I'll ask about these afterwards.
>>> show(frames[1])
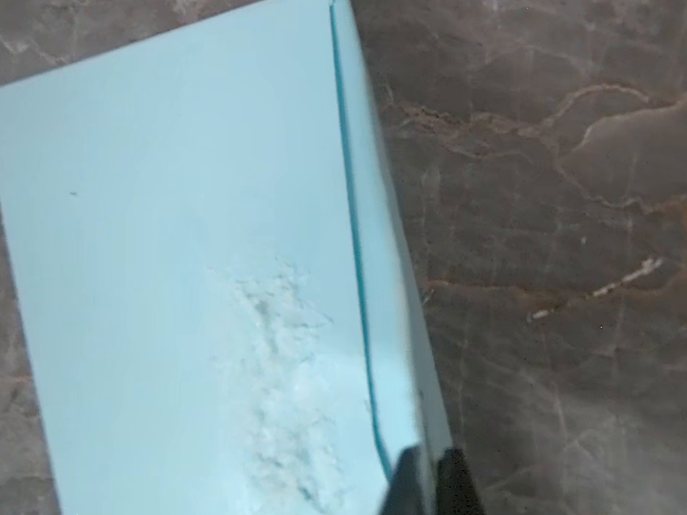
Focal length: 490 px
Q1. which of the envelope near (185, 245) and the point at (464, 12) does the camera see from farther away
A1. the envelope near (185, 245)

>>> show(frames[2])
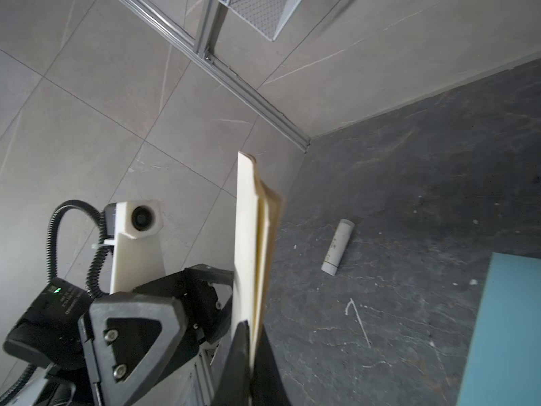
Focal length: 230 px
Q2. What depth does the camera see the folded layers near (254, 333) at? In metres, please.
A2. 0.078 m

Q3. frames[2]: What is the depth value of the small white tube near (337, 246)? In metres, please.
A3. 0.421 m

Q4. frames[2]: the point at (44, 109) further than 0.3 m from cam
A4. yes

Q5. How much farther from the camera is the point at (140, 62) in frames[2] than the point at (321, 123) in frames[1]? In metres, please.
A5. 0.479 m

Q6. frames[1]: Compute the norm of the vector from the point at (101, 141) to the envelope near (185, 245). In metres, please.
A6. 0.036 m

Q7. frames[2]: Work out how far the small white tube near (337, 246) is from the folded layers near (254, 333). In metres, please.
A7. 0.366 m

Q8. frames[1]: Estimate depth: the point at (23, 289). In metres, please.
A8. 0.159 m

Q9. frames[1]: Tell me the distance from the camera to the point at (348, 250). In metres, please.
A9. 0.129 m

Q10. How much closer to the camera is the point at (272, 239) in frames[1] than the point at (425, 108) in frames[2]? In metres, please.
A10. 0.304 m

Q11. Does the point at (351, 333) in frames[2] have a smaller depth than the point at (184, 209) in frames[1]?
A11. no

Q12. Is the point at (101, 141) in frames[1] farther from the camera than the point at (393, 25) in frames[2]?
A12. no

